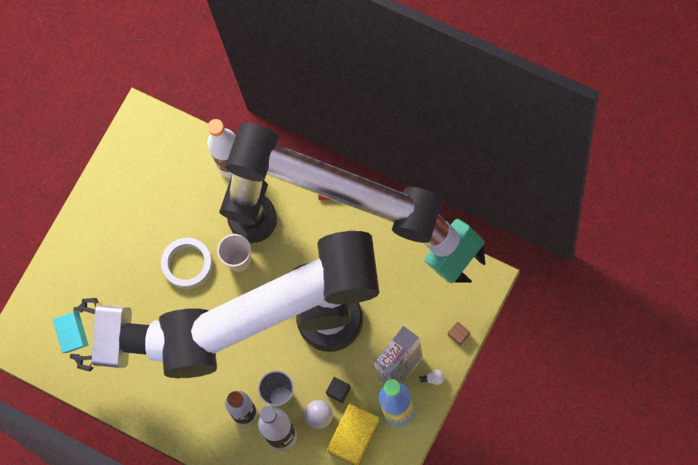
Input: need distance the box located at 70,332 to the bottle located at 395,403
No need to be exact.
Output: 0.6 m
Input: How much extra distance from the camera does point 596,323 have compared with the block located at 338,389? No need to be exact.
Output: 0.9 m
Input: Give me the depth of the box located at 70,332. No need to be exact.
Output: 3.4 m
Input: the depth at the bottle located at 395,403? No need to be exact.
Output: 3.4 m
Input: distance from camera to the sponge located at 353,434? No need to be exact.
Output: 3.5 m
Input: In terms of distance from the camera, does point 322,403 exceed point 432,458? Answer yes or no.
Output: no
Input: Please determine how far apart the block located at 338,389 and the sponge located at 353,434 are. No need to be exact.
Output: 0.1 m
